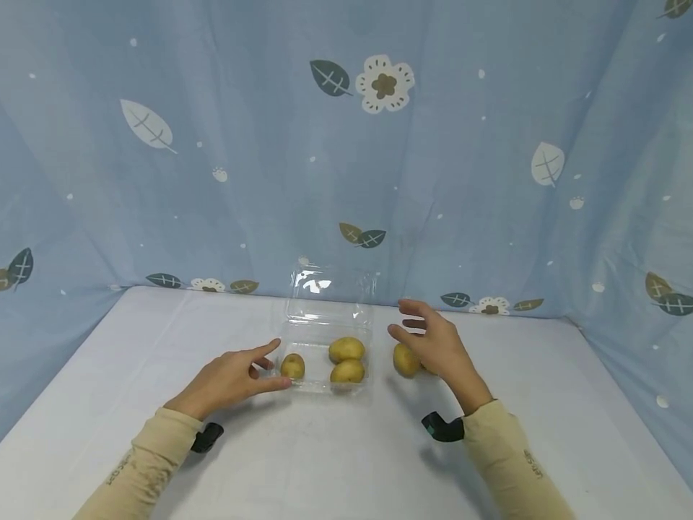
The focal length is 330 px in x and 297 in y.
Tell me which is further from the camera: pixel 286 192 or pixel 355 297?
pixel 355 297

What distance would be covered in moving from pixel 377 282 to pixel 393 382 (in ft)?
0.714

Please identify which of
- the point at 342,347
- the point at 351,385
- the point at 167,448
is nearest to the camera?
the point at 167,448

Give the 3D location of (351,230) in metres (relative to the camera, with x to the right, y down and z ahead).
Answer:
(0.009, -0.062, 0.625)

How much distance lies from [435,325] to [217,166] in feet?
1.403

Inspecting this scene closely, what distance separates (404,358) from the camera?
600mm

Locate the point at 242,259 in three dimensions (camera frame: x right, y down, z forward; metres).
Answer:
(-0.207, -0.001, 0.665)

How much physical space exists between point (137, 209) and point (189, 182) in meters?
0.117

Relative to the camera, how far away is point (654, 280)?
22.48 inches

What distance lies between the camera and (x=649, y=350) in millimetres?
592

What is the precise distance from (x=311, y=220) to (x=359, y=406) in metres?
0.364

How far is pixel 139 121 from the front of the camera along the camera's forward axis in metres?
0.489

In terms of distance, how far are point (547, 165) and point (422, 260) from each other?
27.4cm

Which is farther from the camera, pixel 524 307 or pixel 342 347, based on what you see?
pixel 524 307

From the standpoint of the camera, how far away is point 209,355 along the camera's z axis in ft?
1.977

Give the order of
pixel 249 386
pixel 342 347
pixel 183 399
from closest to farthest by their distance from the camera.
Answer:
1. pixel 183 399
2. pixel 249 386
3. pixel 342 347

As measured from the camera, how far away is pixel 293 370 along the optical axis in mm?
548

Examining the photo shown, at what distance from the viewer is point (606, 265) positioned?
0.653 meters

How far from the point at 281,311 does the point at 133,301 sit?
0.298 meters

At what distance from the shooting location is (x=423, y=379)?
596mm

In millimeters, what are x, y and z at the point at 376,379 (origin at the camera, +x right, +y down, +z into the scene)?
(54, 234, 590)

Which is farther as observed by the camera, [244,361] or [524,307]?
[524,307]

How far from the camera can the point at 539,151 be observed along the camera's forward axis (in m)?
0.518
